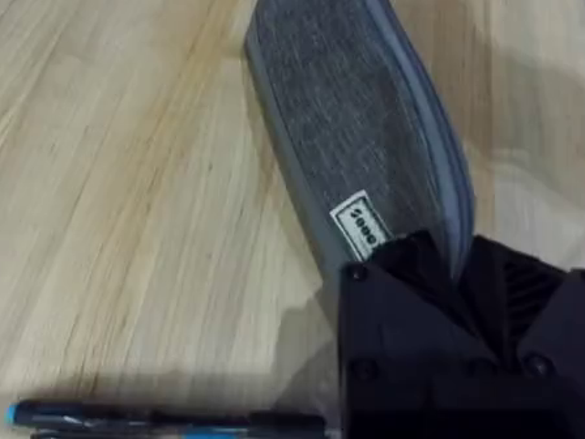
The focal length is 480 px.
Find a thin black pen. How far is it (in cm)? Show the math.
Location: (165, 417)
Edges: (7, 419), (323, 419)
Size in the image = 323 − 7 = 316 px
Real size ≈ 12.8 cm
Depth = focal length × real size ÷ size in the image = 480 × 12.8 ÷ 316 = 19.4 cm
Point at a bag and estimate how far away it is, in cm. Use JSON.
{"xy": [353, 126], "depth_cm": 21.4}
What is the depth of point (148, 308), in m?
0.226
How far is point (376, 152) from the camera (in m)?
0.206
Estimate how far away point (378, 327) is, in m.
0.118
